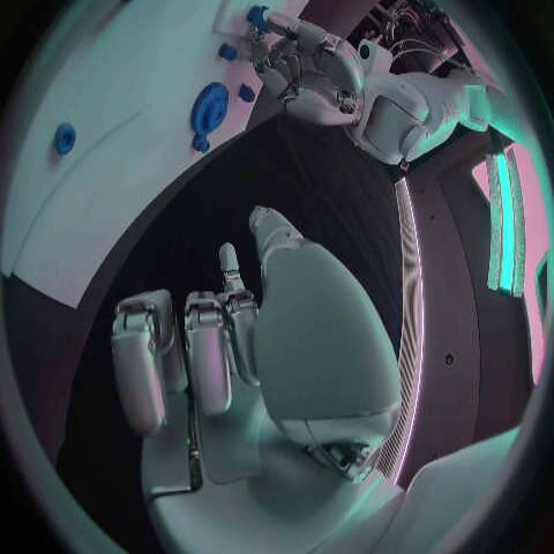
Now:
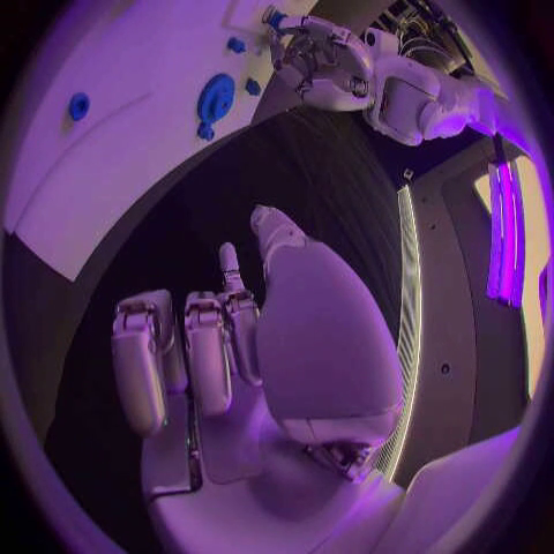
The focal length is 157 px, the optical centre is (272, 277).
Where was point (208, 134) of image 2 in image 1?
[203, 145]
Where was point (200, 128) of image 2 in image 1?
[194, 140]
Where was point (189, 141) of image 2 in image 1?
[185, 154]
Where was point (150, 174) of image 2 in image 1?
[148, 191]
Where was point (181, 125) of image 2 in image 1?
[177, 139]
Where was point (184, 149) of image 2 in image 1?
[180, 162]
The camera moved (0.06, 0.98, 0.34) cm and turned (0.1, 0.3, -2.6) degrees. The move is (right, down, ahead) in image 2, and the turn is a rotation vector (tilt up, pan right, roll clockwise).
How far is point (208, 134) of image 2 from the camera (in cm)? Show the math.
Match in image 1: (203, 145)
Lens distortion: too large to triangulate
Depth: about 17.4 cm
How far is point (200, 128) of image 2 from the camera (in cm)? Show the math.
Match in image 1: (194, 140)
Lens distortion: too large to triangulate
Depth: about 16.6 cm
